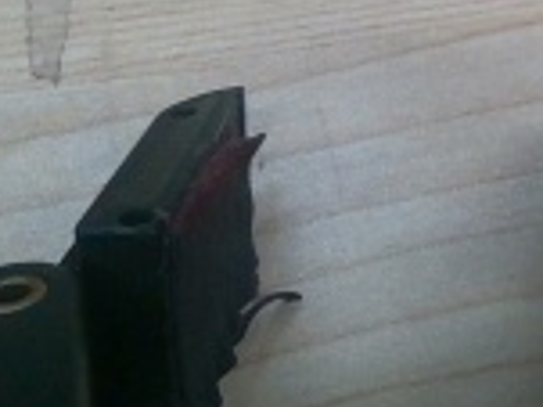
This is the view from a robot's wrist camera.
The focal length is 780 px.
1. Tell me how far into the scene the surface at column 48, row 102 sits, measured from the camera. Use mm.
Around 121 mm.
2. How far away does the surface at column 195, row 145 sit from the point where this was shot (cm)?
Around 8.3 cm.
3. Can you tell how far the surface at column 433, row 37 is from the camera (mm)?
Around 118 mm.
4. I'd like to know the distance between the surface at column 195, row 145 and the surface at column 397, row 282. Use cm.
Around 3.7 cm.
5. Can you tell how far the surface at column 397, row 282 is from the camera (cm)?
Around 10.6 cm.
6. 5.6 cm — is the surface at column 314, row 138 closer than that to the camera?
Nope.
